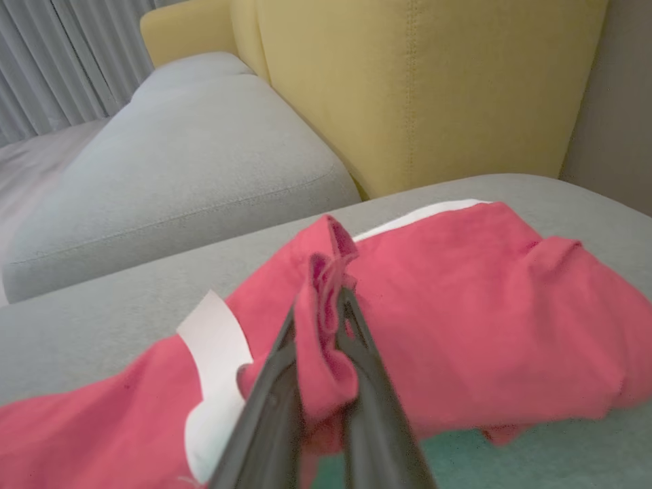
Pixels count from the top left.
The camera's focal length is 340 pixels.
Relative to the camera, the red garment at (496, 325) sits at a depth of 15.1 centimetres.
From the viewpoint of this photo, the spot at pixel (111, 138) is 79.5 centimetres away.
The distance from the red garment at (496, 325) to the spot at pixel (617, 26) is 51.8 centimetres.
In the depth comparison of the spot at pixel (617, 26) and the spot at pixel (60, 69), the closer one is the spot at pixel (617, 26).
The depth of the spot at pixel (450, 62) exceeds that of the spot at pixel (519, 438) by 26.2 centimetres.
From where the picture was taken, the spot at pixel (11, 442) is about 13.9 centimetres away.
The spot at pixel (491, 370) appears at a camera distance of 13.3 centimetres.
